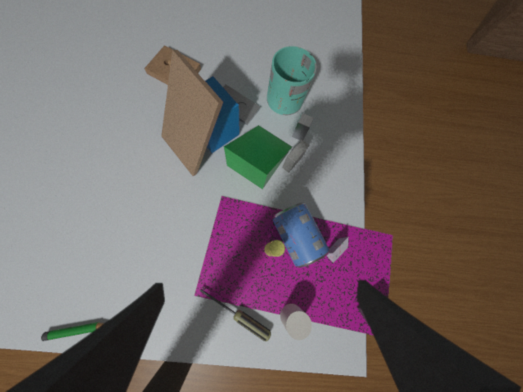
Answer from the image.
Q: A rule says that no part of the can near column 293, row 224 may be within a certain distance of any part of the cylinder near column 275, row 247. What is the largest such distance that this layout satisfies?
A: 0.01 m
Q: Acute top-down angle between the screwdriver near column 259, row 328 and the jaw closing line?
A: 33 degrees
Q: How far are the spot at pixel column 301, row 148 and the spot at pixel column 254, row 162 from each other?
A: 0.11 m
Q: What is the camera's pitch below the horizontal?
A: 75 degrees
